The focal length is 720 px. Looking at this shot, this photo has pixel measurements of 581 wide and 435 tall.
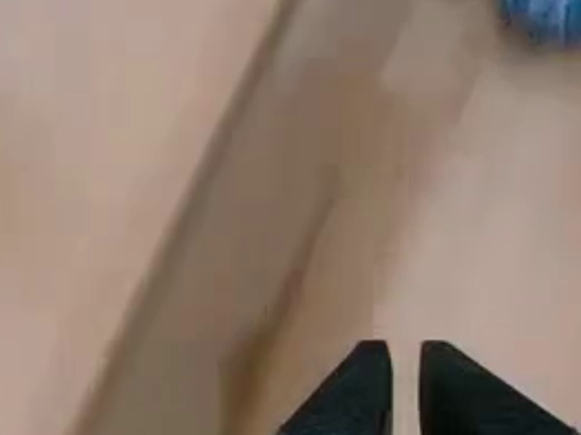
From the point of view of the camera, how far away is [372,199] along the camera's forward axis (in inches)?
13.02

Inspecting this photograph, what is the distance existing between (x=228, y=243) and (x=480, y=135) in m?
0.128

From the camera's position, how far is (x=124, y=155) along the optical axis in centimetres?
19.8

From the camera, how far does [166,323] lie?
34.1 centimetres

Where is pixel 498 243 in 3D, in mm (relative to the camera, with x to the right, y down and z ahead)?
(91, 12, 308)

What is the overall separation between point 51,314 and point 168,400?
0.496ft

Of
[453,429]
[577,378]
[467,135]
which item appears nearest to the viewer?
[453,429]

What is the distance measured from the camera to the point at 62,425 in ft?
0.588

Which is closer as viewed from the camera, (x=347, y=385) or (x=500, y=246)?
(x=347, y=385)

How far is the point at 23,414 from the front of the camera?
0.601 feet

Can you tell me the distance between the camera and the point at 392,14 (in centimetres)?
35.9

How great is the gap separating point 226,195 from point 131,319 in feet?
0.567

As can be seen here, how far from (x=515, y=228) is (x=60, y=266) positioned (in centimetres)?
19.6

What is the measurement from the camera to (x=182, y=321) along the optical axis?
0.339 m

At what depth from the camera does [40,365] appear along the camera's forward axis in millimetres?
186

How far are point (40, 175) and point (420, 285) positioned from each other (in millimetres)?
171

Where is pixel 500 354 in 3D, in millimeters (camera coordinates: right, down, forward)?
(89, 58, 293)

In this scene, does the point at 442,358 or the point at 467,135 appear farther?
the point at 467,135

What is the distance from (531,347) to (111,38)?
0.201 meters

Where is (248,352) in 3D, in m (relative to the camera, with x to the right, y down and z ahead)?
(-0.018, 0.061, 0.325)

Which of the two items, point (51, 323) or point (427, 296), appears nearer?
point (51, 323)

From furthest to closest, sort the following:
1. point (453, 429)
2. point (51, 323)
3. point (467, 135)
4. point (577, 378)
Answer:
point (467, 135), point (577, 378), point (51, 323), point (453, 429)

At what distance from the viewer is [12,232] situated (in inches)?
7.91
